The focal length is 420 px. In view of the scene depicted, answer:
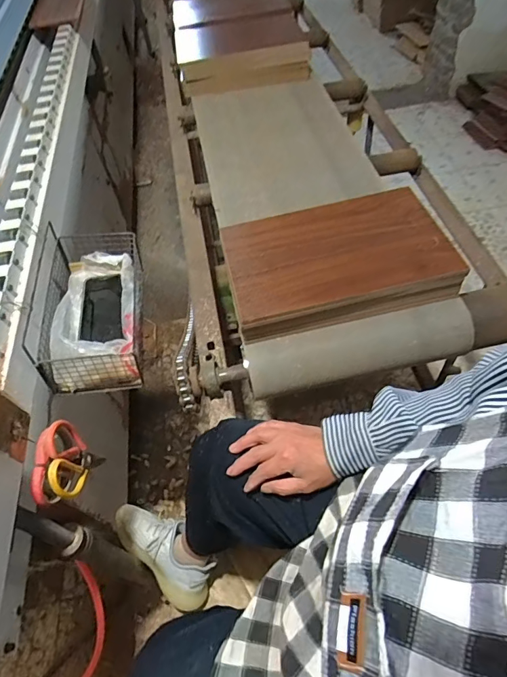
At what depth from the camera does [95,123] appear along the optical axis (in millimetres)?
1575

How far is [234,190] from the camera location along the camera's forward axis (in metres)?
1.007

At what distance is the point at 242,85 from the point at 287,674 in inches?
60.43

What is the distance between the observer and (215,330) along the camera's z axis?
86.8 centimetres

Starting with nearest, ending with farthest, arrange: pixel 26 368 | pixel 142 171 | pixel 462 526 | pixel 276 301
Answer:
pixel 462 526, pixel 26 368, pixel 276 301, pixel 142 171

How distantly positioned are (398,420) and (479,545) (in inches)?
9.46

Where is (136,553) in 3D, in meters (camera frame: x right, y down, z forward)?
(-0.244, 0.449, 0.877)

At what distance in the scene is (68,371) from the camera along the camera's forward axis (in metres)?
0.597

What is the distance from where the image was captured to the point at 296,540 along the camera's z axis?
55.5cm

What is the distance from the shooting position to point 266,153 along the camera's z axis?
1070 millimetres

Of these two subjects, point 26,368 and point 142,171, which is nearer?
point 26,368

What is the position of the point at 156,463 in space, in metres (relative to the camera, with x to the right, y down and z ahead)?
(-0.314, 0.407, 1.364)

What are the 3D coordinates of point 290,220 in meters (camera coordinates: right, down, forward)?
(0.073, -0.233, 0.831)

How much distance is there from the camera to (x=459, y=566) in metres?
0.260

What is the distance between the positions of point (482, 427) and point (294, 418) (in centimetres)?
119.2

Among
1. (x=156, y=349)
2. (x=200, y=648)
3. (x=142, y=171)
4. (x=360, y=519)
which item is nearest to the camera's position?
(x=360, y=519)

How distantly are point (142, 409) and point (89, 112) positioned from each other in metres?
1.064

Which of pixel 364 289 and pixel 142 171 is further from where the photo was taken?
pixel 142 171

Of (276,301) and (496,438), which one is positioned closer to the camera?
(496,438)

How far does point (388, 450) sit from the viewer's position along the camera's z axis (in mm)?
502

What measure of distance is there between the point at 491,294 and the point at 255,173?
0.594 metres

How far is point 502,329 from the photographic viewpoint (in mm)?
763

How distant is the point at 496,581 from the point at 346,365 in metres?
0.505
